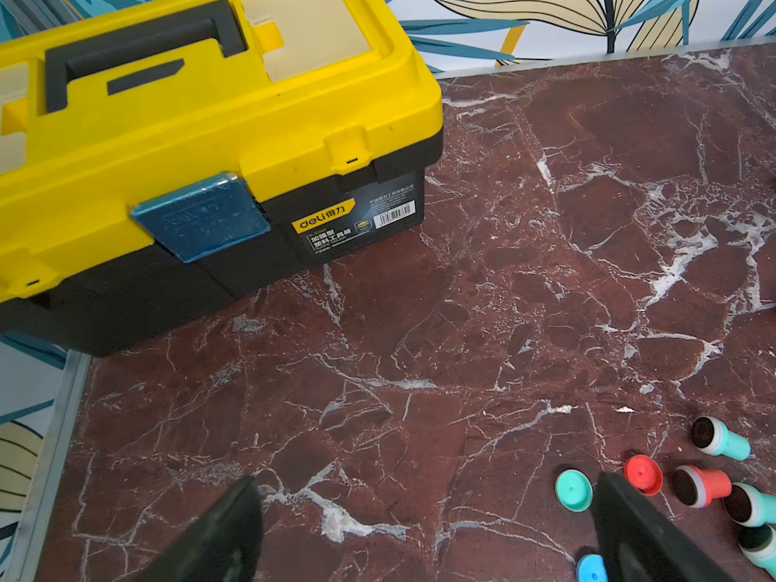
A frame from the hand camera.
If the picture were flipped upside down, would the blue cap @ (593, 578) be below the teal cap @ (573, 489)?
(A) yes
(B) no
B
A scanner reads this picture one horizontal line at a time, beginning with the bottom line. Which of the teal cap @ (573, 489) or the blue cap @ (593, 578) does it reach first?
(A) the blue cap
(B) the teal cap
A
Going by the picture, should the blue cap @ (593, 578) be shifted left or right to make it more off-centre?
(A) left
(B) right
B
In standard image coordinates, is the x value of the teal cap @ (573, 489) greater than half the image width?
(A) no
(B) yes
B
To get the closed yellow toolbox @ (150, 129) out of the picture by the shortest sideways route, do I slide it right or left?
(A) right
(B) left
B
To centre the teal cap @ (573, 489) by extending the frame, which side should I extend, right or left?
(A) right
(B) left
A
